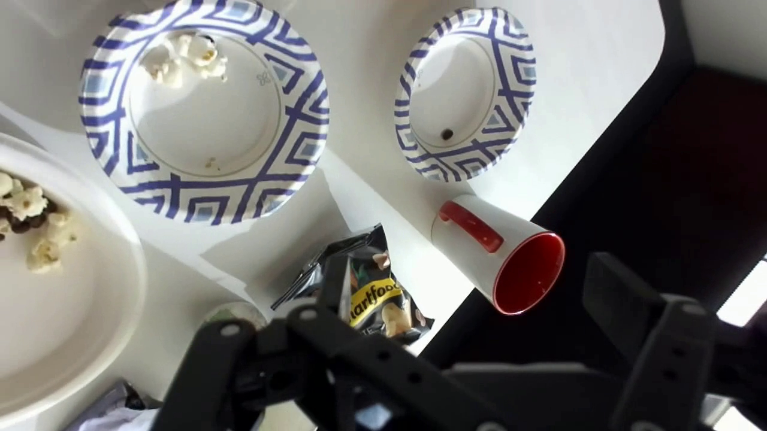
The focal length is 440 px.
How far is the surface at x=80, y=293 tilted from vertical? approx. 88°
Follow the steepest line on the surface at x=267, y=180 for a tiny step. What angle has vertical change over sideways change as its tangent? approx. 57°
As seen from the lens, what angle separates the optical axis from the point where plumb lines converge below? approx. 39°
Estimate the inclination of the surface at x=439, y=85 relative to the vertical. approx. 90°
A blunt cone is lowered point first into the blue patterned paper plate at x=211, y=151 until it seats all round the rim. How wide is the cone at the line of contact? approx. 5.4 in
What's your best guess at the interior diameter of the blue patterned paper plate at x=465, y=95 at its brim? approx. 5.3 in
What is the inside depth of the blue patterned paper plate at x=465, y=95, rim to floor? approx. 1.4 in
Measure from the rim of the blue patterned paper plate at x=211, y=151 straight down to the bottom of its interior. approx. 1.4 in
